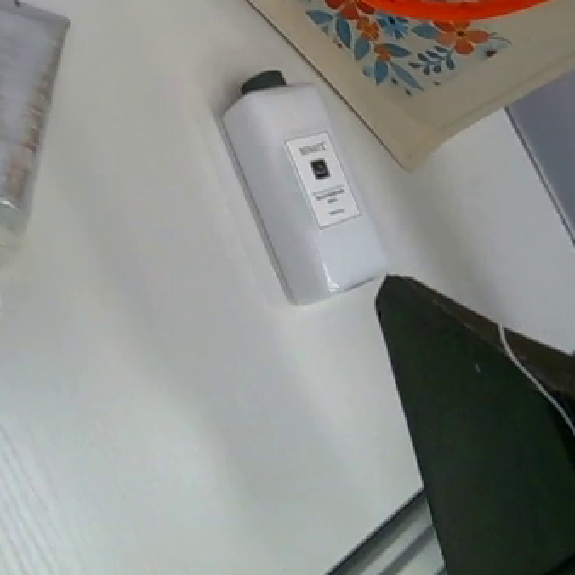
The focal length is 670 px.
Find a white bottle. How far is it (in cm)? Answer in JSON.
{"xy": [308, 204], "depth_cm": 48.6}
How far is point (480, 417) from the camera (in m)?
0.100
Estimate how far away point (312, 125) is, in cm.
51.1
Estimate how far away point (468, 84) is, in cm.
54.2
